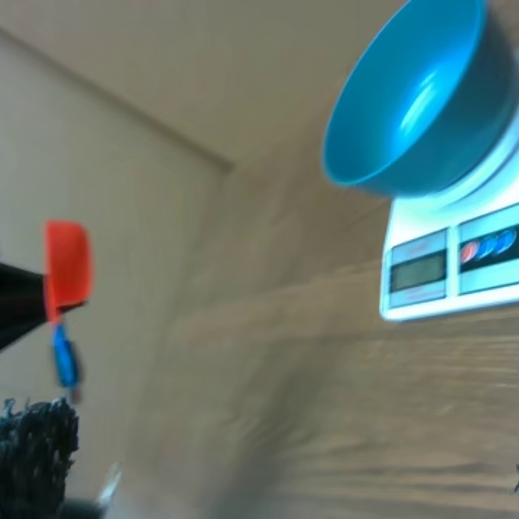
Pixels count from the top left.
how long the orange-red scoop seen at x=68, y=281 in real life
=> 2.4in
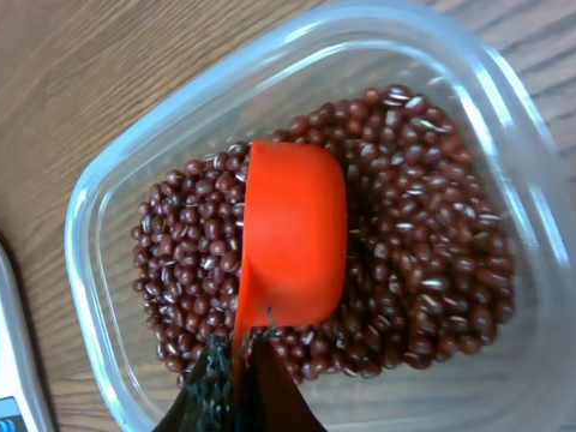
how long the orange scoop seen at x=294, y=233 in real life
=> 2.2in
